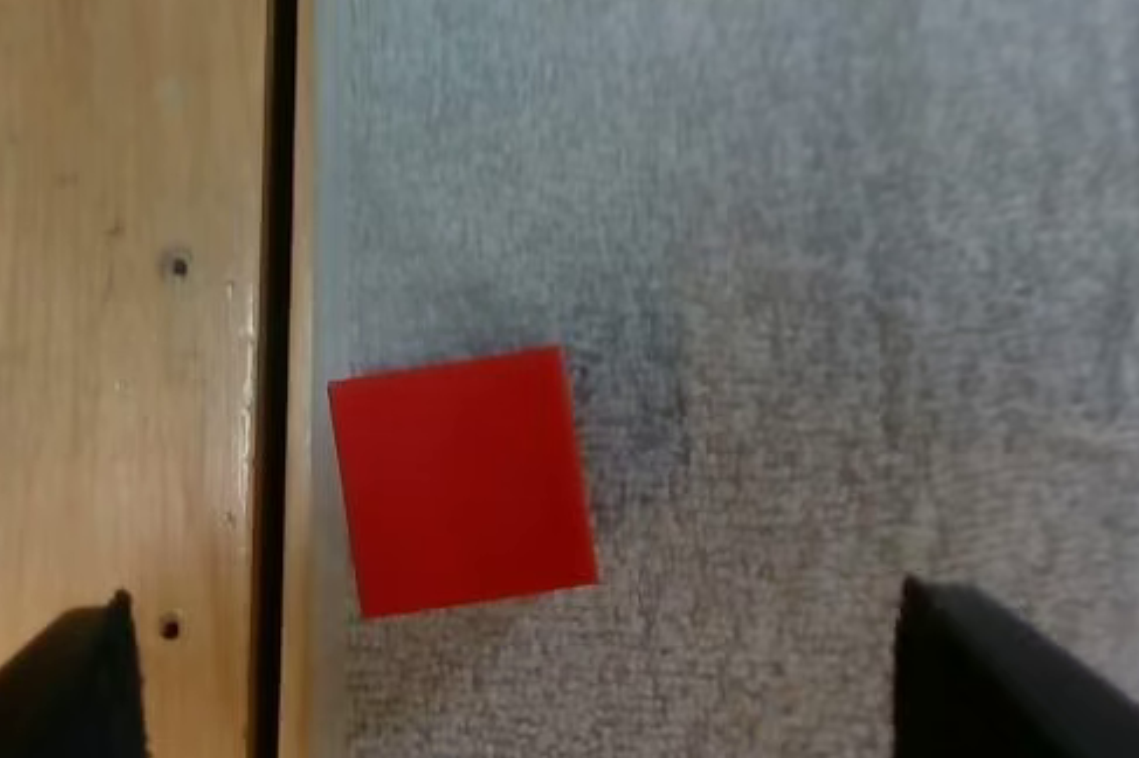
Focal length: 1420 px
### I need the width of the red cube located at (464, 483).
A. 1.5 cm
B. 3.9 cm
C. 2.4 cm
B.

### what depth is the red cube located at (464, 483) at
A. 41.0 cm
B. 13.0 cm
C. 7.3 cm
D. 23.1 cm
D.

